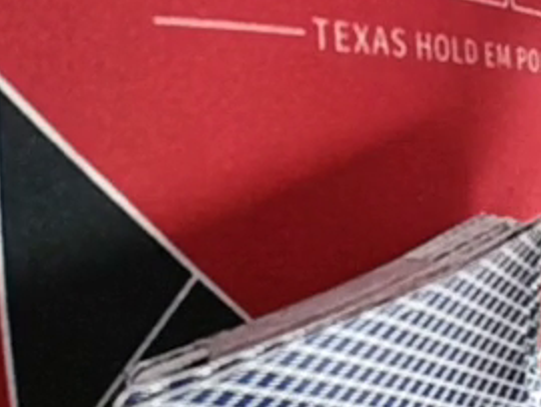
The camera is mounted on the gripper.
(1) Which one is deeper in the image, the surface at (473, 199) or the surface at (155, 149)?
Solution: The surface at (473, 199)
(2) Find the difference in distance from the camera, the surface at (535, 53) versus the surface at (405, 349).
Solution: 60mm
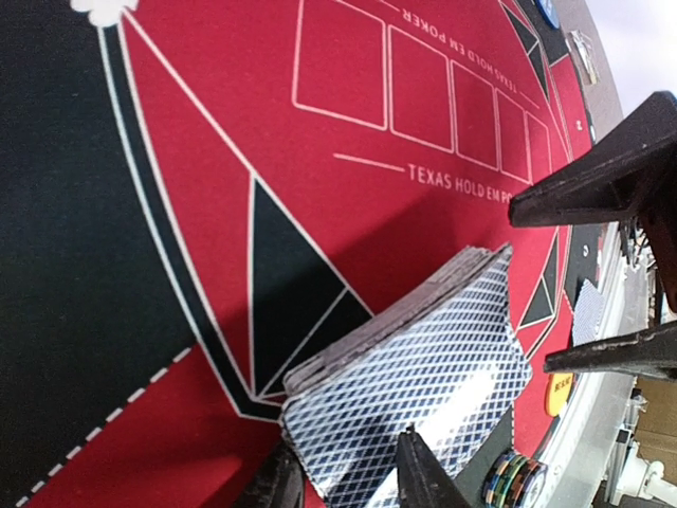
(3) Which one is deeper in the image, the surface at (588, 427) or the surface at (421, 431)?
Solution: The surface at (588, 427)
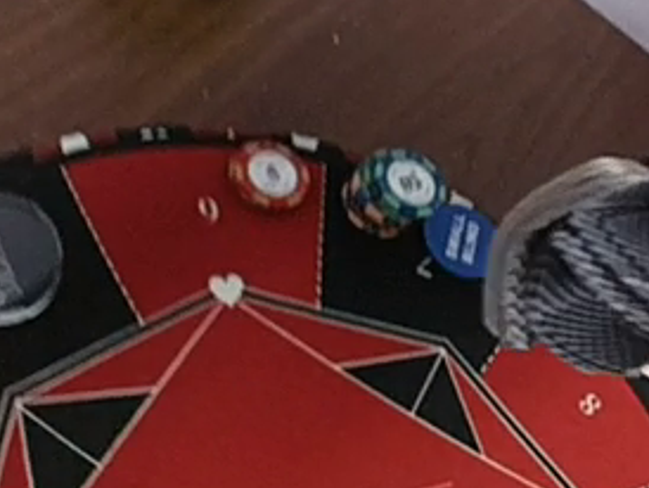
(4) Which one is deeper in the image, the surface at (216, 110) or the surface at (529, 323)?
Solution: The surface at (216, 110)
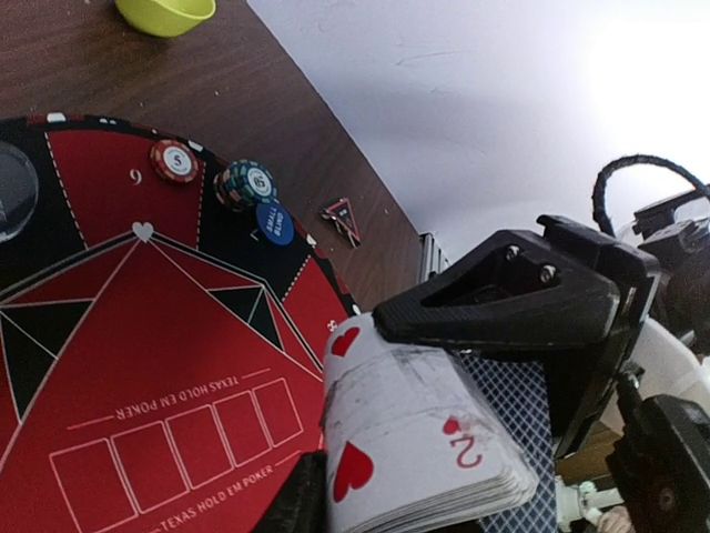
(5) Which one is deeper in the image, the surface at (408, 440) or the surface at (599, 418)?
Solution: The surface at (599, 418)
